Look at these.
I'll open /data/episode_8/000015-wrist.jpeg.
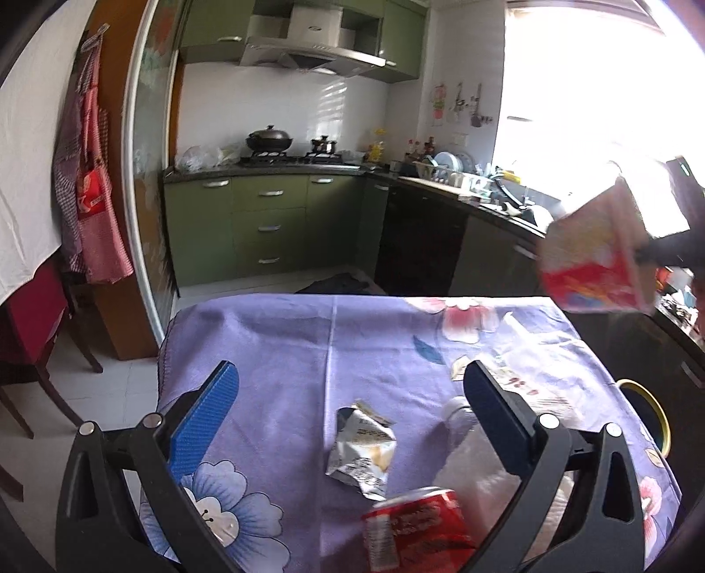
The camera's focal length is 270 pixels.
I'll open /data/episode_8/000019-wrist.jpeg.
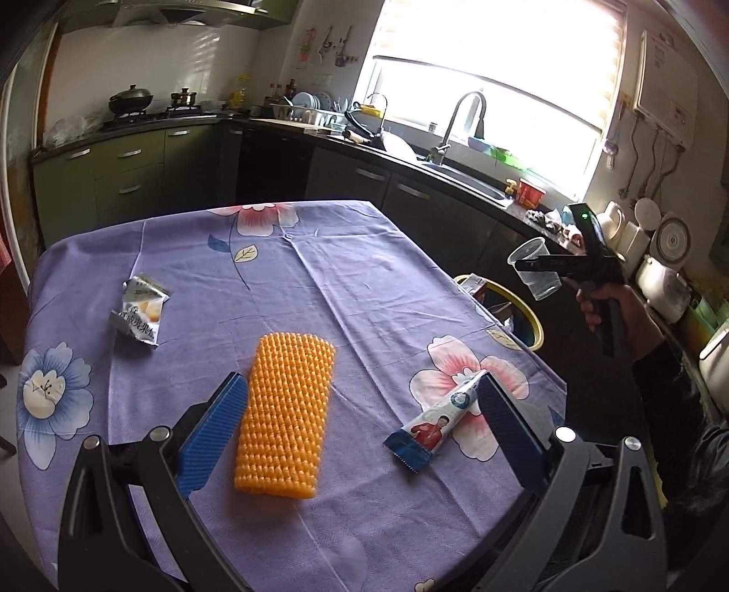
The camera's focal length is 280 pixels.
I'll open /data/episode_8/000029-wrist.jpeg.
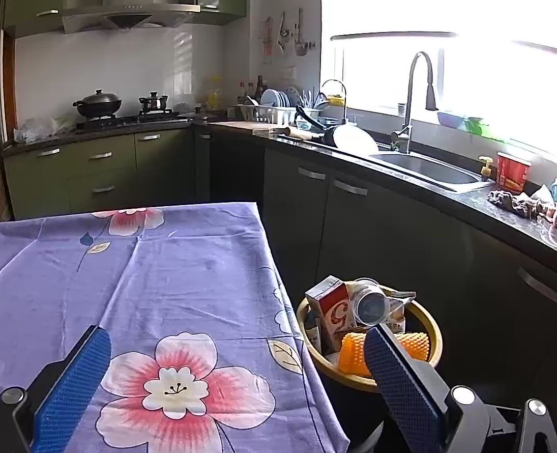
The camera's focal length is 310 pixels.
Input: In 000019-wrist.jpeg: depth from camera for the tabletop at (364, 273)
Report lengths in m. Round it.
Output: 0.4 m.
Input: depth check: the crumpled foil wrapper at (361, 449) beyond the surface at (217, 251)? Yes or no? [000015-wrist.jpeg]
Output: No.
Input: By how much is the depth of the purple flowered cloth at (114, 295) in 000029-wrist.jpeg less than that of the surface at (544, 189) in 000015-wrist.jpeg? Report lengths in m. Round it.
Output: 0.8 m.
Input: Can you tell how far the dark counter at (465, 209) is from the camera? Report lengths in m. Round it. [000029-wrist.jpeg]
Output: 0.6 m.
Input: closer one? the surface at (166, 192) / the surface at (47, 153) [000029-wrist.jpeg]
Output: The surface at (47, 153).
